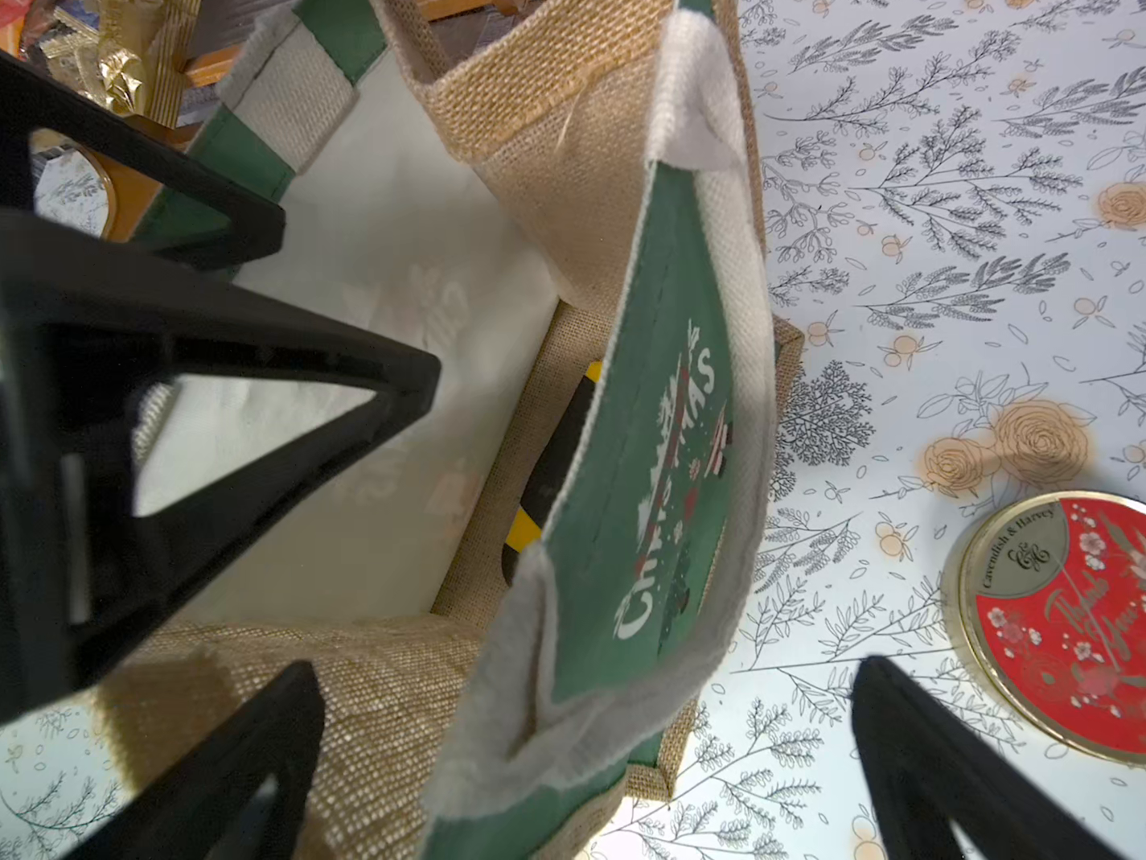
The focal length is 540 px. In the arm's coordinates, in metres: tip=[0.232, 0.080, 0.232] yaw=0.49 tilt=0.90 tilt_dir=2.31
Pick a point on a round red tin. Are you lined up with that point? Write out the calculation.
Round red tin: pixel (1101, 613)
Where the gripper would land if lowered straight down: (603, 683)
Offset right in the image ≈ 0.166 m
Offset up in the image ≈ 0.017 m
Image right, in the arm's axes = (cos(yaw), sin(yaw)) = (cos(0.49), sin(0.49)) = (0.882, 0.471)
Image up, in the arm's axes = (-sin(yaw), cos(yaw)) = (-0.471, 0.882)
Move = offset right * image right + offset up * image up = 0.166 * (0.882, 0.471) + 0.017 * (-0.471, 0.882) = (0.138, 0.093) m
Goal = tip + move = (0.232, 0.080) + (0.138, 0.093) = (0.370, 0.173) m
Length of the move = sqrt(0.138^2 + 0.093^2) = 0.166 m
Lined up (within 0.02 m)? 0.166 >= 0.02, so no
